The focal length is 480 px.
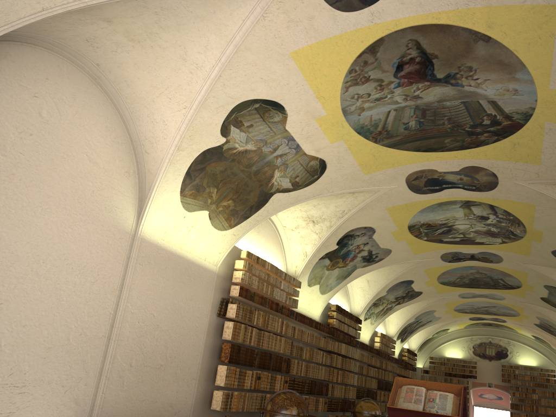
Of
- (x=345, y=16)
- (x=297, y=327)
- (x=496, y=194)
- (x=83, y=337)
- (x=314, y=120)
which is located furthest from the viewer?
(x=297, y=327)

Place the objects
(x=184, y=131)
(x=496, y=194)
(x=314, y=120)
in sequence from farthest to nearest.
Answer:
(x=496, y=194) → (x=314, y=120) → (x=184, y=131)

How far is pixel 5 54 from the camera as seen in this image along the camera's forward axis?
7.50 meters

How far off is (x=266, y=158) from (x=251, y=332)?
194 inches

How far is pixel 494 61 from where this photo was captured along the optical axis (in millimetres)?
8482

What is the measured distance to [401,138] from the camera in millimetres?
11553

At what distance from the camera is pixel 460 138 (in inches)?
444

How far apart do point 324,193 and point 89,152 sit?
669cm

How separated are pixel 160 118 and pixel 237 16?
8.88 ft

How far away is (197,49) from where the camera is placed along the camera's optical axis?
8455mm

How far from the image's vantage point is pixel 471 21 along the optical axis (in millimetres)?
7746

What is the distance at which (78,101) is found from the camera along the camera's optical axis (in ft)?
28.8

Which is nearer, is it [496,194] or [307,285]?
[496,194]

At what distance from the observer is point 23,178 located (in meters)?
7.75

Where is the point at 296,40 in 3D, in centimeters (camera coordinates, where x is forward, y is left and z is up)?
(846, -32, 311)

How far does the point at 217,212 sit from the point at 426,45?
600 cm

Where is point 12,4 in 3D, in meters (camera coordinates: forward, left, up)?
(6.41, 3.54, 2.85)

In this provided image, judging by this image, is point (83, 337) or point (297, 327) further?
point (297, 327)

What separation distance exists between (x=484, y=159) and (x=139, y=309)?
8899mm

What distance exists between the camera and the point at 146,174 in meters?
10.1

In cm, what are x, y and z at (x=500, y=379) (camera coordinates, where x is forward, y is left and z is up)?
(3525, -1628, -1184)

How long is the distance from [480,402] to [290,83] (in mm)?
36191

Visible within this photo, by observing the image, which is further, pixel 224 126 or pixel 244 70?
pixel 224 126
